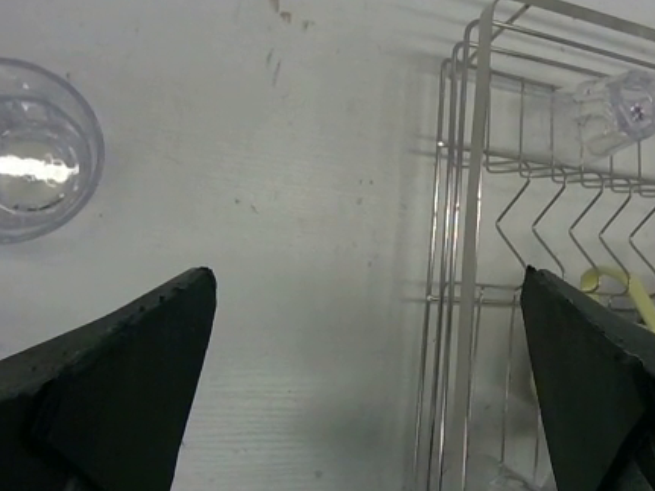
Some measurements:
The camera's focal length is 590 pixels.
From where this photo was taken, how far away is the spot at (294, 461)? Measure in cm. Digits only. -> 40.5
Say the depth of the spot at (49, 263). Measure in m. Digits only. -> 0.363
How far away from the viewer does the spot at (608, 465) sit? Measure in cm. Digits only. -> 9.2
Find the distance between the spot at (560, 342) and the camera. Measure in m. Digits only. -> 0.117
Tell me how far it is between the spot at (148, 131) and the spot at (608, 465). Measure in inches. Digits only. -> 13.5
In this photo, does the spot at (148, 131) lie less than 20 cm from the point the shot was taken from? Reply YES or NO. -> NO.
